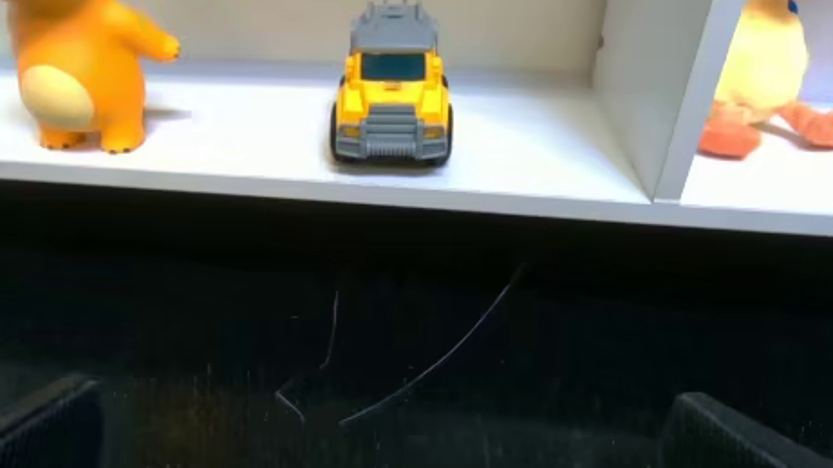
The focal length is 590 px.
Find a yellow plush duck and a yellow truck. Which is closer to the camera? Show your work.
Yellow plush duck: at (759, 84), depth ≈ 32.1 cm
Yellow truck: at (391, 125), depth ≈ 27.9 cm
Depths: 27.9 < 32.1
Answer: yellow truck
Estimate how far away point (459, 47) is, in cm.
44.5
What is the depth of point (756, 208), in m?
0.273
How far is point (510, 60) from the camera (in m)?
0.445
